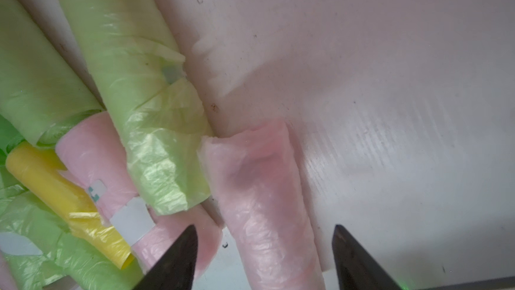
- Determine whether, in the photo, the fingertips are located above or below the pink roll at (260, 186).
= below
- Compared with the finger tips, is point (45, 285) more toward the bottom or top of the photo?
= bottom
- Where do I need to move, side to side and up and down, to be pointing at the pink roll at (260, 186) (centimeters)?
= 0.3 to the left, 0.4 up
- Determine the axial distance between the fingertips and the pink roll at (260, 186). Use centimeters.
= 2.7
